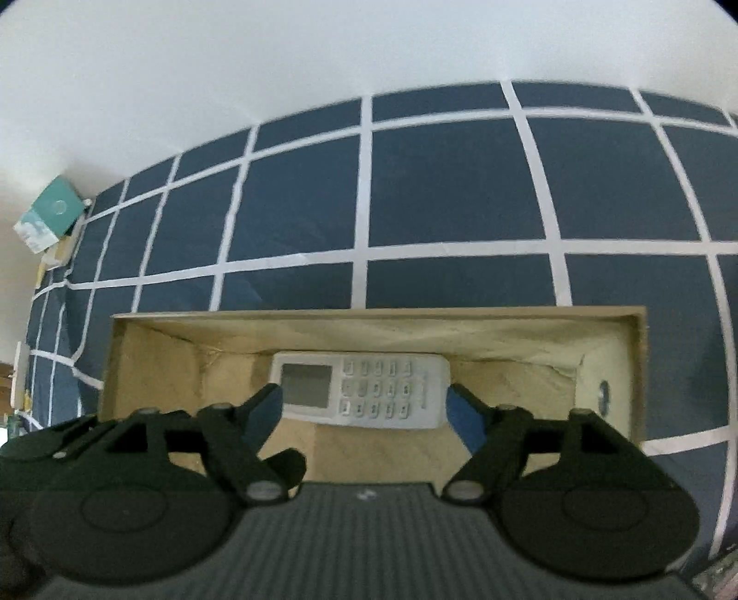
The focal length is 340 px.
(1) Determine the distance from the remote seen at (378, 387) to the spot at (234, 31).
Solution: They're about 0.350 m apart.
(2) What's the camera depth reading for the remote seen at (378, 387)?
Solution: Approximately 0.203 m.
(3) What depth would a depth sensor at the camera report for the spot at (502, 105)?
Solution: About 0.258 m.
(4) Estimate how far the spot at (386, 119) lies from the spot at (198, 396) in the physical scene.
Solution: ~0.315 m
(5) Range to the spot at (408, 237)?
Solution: Somewhere near 0.253 m.
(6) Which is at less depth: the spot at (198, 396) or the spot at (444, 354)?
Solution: The spot at (444, 354) is nearer the lens.
